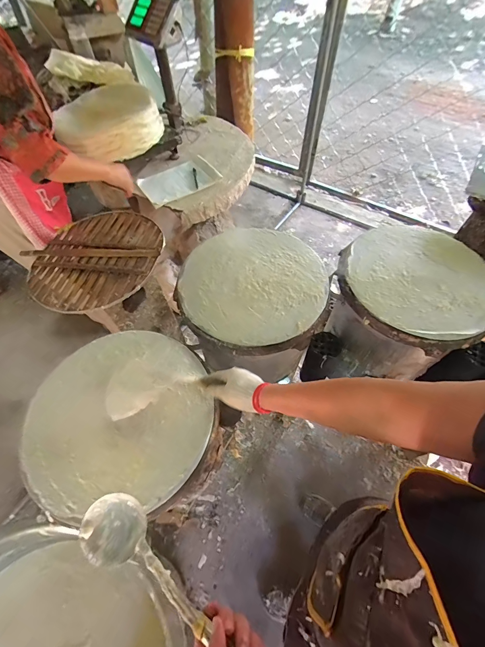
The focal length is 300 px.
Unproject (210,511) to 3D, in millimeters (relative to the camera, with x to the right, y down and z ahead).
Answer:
(-133, 772, 1227)

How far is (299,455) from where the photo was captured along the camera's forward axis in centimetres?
134.8

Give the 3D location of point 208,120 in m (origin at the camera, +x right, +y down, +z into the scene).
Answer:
(-0.173, -1.031, 1.515)

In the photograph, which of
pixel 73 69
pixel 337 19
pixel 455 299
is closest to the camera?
pixel 455 299

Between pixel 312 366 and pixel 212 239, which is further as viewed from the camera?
pixel 312 366

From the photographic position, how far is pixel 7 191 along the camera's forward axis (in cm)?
89.5

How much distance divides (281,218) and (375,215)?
702 millimetres

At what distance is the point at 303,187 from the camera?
99.72 inches

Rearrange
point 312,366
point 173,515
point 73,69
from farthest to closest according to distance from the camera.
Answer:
point 73,69
point 312,366
point 173,515

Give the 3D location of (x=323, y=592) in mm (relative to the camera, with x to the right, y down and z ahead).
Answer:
(125, 418, 464)

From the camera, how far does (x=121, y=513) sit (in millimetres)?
486

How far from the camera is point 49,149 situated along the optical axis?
76.3cm

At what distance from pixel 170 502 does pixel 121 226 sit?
2.619 feet

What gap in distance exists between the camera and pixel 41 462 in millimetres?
578

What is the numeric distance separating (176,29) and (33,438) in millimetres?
1341

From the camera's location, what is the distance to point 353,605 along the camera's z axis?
1.241ft

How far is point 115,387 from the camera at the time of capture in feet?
2.081

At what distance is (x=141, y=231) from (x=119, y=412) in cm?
57.5

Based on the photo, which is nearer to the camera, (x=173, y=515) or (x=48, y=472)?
(x=48, y=472)

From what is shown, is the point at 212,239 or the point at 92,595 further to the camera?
the point at 212,239

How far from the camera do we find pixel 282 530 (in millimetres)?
1190

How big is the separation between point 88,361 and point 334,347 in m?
0.738

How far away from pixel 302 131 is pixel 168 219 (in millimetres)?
1671
